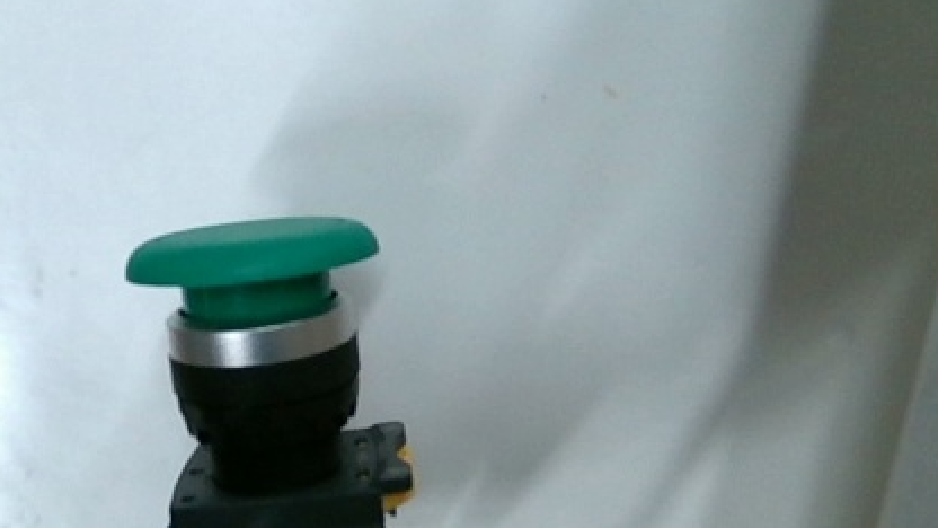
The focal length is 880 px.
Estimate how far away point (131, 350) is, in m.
0.224
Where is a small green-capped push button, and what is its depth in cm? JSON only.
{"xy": [246, 274], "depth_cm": 12.5}
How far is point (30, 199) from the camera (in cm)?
21.9
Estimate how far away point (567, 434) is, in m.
0.226
